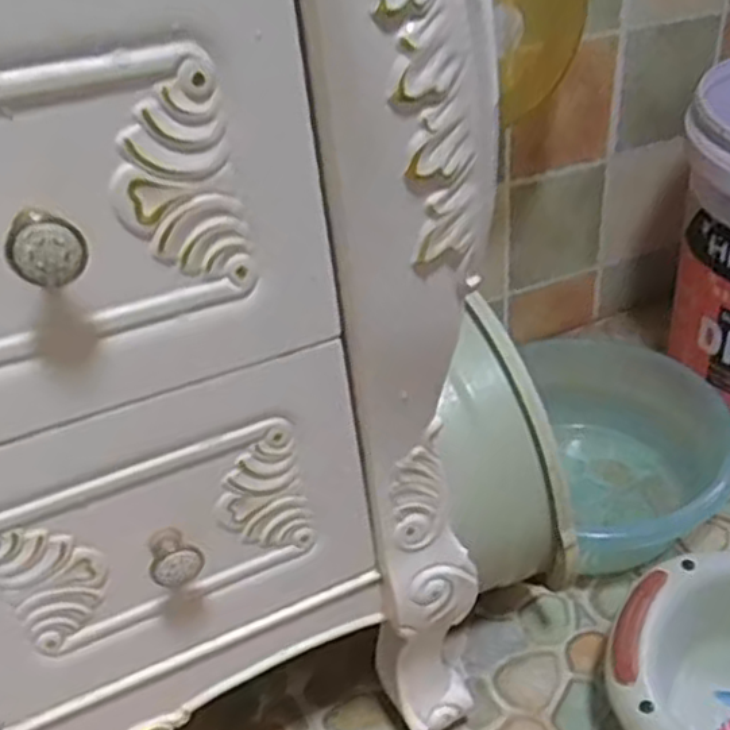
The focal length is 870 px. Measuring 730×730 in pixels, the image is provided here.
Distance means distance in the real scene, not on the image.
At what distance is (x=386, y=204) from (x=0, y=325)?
0.177 m

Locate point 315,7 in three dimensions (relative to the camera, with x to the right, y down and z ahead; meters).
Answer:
(-0.016, -0.141, 0.388)

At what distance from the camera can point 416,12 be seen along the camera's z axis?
378 millimetres

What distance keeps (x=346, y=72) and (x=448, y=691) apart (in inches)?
21.23

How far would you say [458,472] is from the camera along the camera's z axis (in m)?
0.748

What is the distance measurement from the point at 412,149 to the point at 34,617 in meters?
0.334

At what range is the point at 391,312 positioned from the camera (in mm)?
480

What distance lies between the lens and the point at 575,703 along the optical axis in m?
0.794

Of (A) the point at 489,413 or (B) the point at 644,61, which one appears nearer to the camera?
(A) the point at 489,413

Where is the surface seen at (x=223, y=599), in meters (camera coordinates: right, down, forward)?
(-0.090, 0.154, 0.572)

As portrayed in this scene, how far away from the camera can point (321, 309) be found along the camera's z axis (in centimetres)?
47.8

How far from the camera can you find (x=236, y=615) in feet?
1.910

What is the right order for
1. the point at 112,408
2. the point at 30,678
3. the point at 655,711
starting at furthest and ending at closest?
the point at 655,711 > the point at 30,678 > the point at 112,408

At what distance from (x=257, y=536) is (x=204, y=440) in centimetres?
8.7

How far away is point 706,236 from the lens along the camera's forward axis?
3.197 ft

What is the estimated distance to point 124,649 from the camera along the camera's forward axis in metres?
0.554

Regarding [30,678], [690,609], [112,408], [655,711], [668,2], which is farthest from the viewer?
[668,2]

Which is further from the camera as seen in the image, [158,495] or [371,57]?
[158,495]

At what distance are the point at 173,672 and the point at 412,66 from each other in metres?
0.407

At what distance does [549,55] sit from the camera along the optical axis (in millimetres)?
957

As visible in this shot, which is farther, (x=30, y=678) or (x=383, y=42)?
(x=30, y=678)

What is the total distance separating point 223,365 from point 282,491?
0.102 metres

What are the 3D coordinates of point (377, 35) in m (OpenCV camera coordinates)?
(0.008, -0.130, 0.383)
